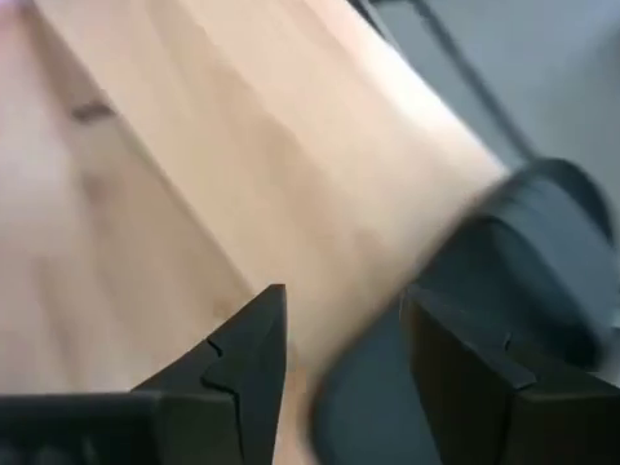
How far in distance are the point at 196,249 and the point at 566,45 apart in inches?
93.67

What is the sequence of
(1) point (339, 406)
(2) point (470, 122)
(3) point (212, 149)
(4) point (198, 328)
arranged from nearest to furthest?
(1) point (339, 406)
(3) point (212, 149)
(4) point (198, 328)
(2) point (470, 122)

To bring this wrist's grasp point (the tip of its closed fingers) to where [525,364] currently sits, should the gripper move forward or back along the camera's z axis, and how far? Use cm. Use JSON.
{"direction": "back", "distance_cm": 4.4}

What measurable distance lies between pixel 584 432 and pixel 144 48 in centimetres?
29.5

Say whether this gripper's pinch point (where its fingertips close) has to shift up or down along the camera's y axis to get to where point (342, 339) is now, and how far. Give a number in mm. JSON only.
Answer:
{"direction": "down", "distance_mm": 38}

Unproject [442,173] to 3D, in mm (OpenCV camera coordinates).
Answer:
(88, -39, 279)

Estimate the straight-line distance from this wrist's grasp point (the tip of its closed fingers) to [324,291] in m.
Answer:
0.123

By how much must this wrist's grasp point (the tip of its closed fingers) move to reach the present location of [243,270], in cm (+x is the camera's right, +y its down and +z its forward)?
(-4.7, 0.3, 11.8)

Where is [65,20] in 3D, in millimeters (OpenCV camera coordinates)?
(-154, -134, 262)

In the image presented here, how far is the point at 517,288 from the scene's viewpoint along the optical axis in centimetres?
21.7

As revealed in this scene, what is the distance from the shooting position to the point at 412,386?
0.186 m

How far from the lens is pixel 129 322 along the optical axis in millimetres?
340

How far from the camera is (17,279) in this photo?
334mm

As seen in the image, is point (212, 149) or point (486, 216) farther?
point (212, 149)

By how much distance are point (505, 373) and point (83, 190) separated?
39.1 centimetres

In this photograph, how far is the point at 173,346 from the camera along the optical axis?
0.340 meters

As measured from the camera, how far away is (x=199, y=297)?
359 millimetres

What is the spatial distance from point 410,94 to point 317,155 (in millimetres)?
92

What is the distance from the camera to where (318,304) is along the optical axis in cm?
22.7

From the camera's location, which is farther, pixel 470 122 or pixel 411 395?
pixel 470 122

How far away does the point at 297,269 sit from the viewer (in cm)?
23.3

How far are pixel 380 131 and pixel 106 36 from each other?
18.5 cm

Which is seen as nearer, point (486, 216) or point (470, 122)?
point (486, 216)

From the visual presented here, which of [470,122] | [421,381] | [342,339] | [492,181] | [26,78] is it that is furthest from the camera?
[470,122]

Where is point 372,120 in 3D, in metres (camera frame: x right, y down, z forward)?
(0.042, -0.076, 0.284)

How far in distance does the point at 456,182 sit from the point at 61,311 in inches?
12.34

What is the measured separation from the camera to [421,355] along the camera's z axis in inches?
3.61
